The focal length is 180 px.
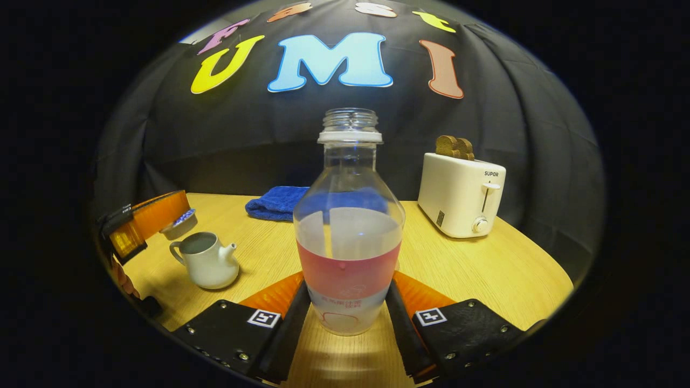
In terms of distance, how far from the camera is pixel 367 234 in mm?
68

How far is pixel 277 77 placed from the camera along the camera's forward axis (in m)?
0.34

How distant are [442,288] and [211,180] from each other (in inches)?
27.92

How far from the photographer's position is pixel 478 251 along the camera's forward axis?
224mm

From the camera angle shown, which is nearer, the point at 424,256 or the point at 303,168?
the point at 424,256

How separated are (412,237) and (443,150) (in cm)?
22.9

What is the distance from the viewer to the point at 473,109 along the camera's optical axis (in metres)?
0.39

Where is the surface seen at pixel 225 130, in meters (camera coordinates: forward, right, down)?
(0.393, -0.374, -0.239)

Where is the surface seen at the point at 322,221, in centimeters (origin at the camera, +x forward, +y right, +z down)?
(7.0, -1.0, 1.1)

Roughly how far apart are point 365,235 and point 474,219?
283mm

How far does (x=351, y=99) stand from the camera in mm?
386

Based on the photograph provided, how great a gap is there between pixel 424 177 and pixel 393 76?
35.0 cm

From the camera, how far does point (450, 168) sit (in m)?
0.26

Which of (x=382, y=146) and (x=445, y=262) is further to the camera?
(x=382, y=146)

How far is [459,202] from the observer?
24.7cm

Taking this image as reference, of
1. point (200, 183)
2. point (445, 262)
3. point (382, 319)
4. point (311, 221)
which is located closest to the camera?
point (311, 221)

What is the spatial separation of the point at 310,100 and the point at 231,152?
295 mm

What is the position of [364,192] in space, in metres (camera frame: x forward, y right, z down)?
(0.074, 0.008, -0.003)

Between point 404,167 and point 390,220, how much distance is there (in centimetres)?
42.7

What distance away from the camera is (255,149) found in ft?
1.40

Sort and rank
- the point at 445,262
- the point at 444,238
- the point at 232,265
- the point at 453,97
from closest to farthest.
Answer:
1. the point at 232,265
2. the point at 445,262
3. the point at 444,238
4. the point at 453,97

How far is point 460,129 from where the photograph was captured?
1.375ft

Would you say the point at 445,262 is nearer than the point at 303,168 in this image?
Yes
